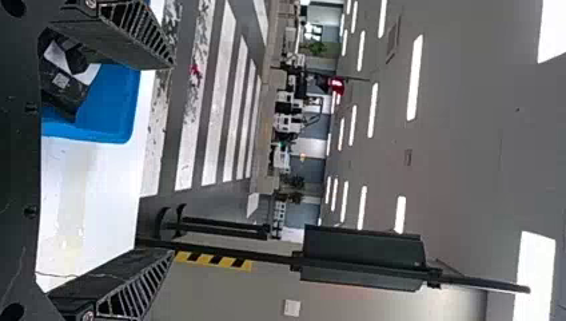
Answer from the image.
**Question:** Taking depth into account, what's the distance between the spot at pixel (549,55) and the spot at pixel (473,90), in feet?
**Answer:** Approx. 2.8 feet.

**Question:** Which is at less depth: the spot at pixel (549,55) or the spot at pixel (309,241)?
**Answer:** The spot at pixel (309,241).

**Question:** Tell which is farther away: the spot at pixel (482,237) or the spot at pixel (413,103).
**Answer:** The spot at pixel (413,103).

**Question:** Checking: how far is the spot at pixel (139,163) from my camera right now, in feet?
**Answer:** Approx. 2.0 feet.

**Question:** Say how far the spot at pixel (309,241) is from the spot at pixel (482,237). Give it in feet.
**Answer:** Approx. 5.6 feet.

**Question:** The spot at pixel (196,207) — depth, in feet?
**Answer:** Approx. 10.5 feet.

